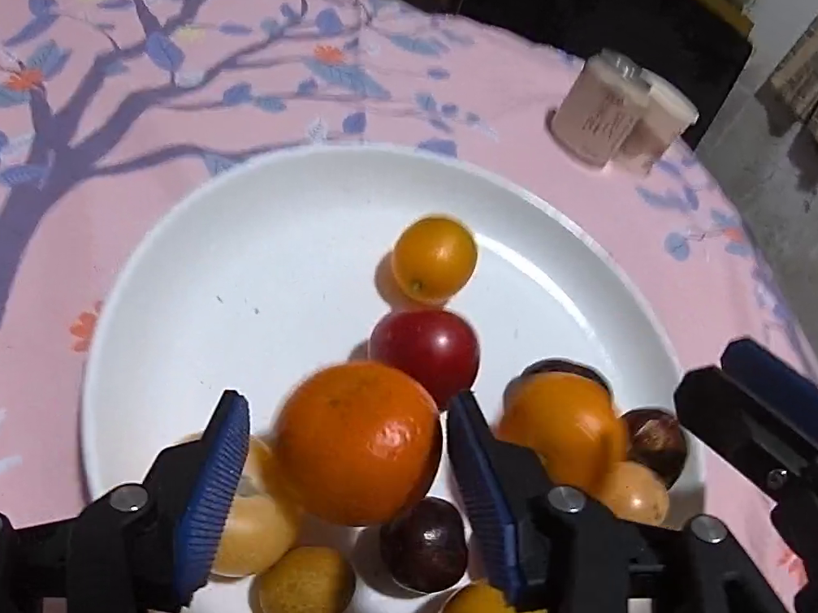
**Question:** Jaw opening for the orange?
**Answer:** approx. 4.1 cm

